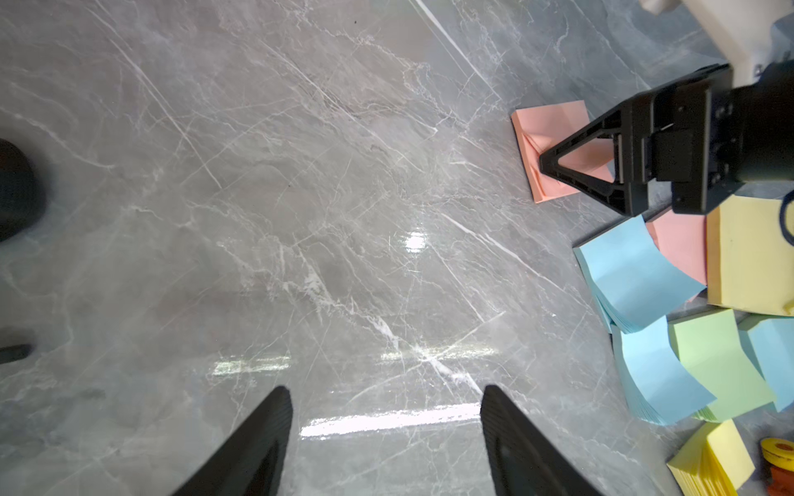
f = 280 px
1. If the pink page seen at [544, 125] is the target, which direction of camera turn would correct the aim, right or left?
right
2. In pixel coordinates where y counts downward from the top row, which of the thin green page seen at [704, 336] or the pink page seen at [544, 125] has the larger y value?
the thin green page
